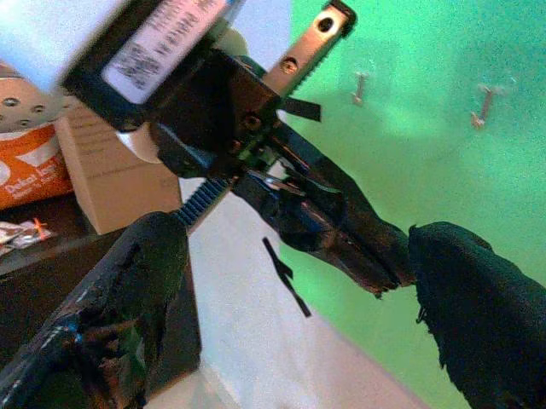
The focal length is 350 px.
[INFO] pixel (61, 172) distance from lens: 73.1 cm
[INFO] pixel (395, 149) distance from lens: 29.3 cm
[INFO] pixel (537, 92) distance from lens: 20.8 cm
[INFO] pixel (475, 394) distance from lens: 7.0 cm
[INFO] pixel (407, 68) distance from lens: 26.5 cm
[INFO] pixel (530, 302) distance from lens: 6.4 cm
